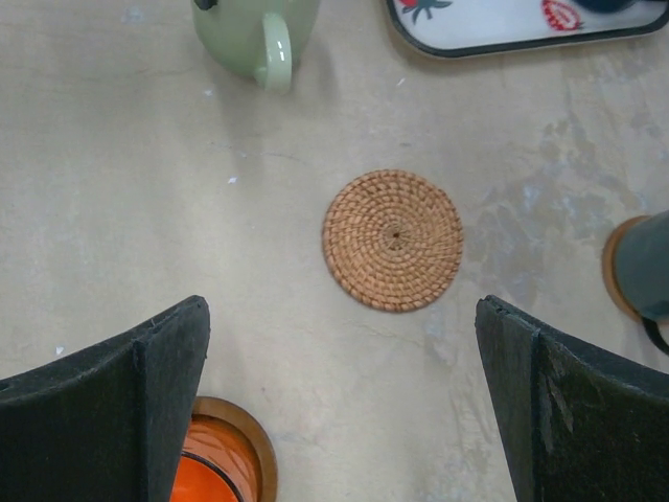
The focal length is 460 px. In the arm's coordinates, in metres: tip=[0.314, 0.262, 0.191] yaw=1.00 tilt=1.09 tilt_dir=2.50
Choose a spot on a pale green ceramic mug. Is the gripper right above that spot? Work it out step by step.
Pale green ceramic mug: pixel (254, 31)
Going straight down, the gripper lands at: (315, 327)
Error right in the picture ≈ -0.042 m
Error up in the picture ≈ 0.170 m
Picture right, in the arm's axes = (cos(yaw), sin(yaw)) = (cos(1.00), sin(1.00)) = (0.540, 0.841)
Picture up, in the arm's axes = (-sin(yaw), cos(yaw)) = (-0.841, 0.540)
Move = error right × picture right + error up × picture up = -0.042 × (0.540, 0.841) + 0.170 × (-0.841, 0.540) = (-0.166, 0.056) m
Target = tip + move = (0.314, 0.262) + (-0.166, 0.056) = (0.148, 0.318) m
Length of the move = √((-0.166)² + 0.056²) = 0.175 m
Lined up (within 0.02 m)? 0.175 ≥ 0.02, so no
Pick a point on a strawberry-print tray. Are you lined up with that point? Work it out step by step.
Strawberry-print tray: pixel (454, 28)
Going straight down, the gripper lands at: (315, 327)
Error right in the picture ≈ 0.112 m
Error up in the picture ≈ 0.246 m
Picture right, in the arm's axes = (cos(yaw), sin(yaw)) = (cos(1.00), sin(1.00)) = (0.540, 0.841)
Picture up, in the arm's axes = (-sin(yaw), cos(yaw)) = (-0.841, 0.540)
Move = error right × picture right + error up × picture up = 0.112 × (0.540, 0.841) + 0.246 × (-0.841, 0.540) = (-0.146, 0.227) m
Target = tip + move = (0.314, 0.262) + (-0.146, 0.227) = (0.168, 0.489) m
Length of the move = √((-0.146)² + 0.227²) = 0.270 m
Lined up (within 0.02 m)? 0.270 ≥ 0.02, so no
